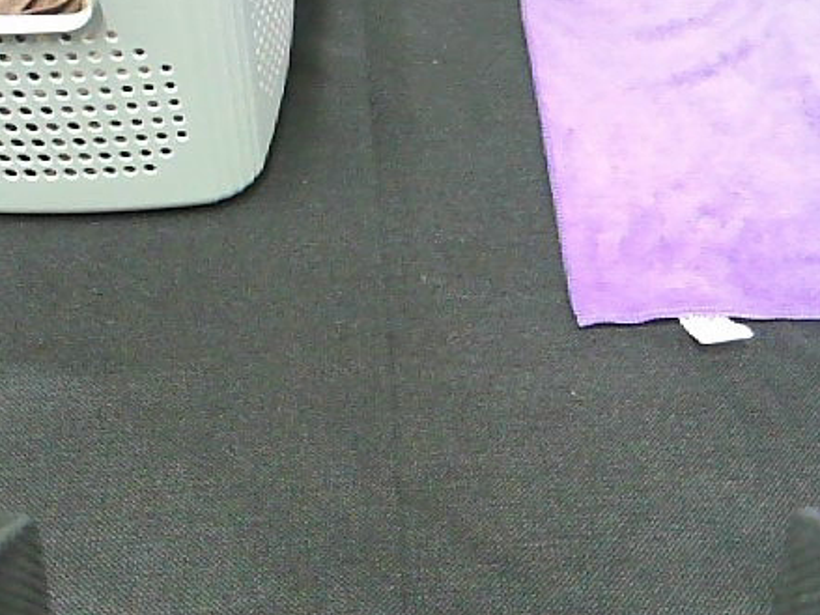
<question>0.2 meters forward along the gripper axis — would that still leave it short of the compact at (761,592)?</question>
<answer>No compact in view</answer>
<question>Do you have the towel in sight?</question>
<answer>Yes</answer>
